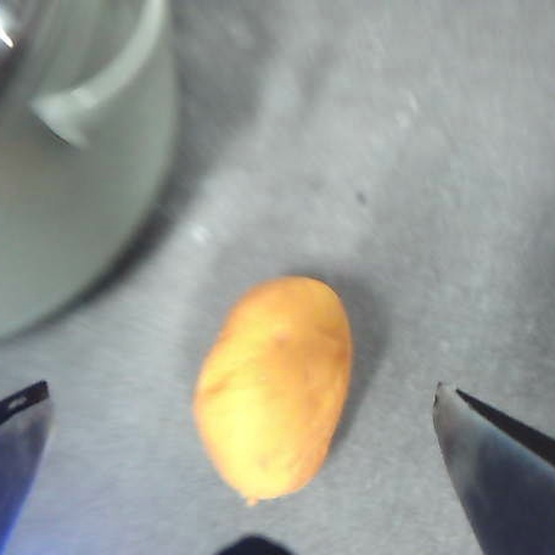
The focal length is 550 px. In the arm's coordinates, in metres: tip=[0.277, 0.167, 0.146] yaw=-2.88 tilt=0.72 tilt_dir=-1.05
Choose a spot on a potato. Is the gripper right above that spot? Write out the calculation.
Potato: pixel (275, 371)
Spot straight below the gripper: (287, 422)
Error right in the picture ≈ -0.003 m
Error up in the picture ≈ 0.018 m
Picture right, in the arm's axes = (cos(yaw), sin(yaw)) = (cos(-2.88), sin(-2.88)) = (-0.966, -0.259)
Picture up, in the arm's axes = (-sin(yaw), cos(yaw)) = (0.259, -0.966)
Move = error right · picture right + error up · picture up = -0.003 · (-0.966, -0.259) + 0.018 · (0.259, -0.966) = (0.008, -0.017) m
Target = tip + move = (0.277, 0.167) + (0.008, -0.017) = (0.285, 0.150) m
Length of the move = √(0.008² + (-0.017)²) = 0.019 m
Lined up (within 0.02 m)? 0.019 < 0.02, so yes
